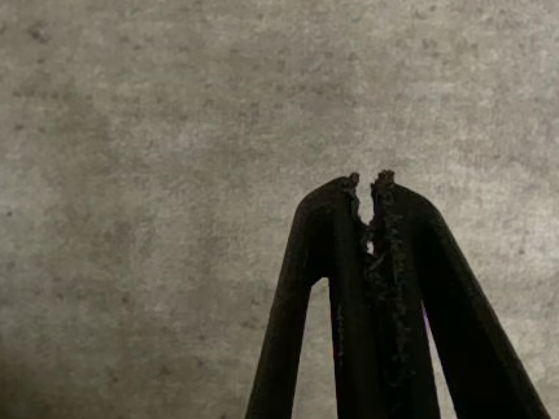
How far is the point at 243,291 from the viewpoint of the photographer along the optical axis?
1.560 ft

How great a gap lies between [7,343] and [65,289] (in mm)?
49

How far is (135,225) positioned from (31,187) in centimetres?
5.9

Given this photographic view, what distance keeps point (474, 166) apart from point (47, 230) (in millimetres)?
233

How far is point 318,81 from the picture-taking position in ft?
1.445

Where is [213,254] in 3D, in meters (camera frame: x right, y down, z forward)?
(-0.037, 0.024, 0.469)

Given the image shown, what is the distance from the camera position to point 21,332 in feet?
1.585

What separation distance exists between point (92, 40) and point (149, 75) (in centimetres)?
3.3

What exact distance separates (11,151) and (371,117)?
191 mm

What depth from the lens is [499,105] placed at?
44.4 cm

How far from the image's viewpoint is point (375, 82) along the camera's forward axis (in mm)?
440

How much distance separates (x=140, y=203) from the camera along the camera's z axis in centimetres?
46.1

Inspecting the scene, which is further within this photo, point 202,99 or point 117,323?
point 117,323

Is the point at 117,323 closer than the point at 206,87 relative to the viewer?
No

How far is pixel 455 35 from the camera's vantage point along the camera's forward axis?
43.3 centimetres

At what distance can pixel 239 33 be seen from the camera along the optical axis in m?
0.433

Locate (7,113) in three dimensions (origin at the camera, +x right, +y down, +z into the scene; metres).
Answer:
(-0.142, -0.051, 0.446)

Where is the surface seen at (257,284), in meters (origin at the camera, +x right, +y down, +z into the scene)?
(-0.012, 0.041, 0.475)

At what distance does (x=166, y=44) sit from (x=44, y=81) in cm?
6.6

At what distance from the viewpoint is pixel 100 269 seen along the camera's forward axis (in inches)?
18.57
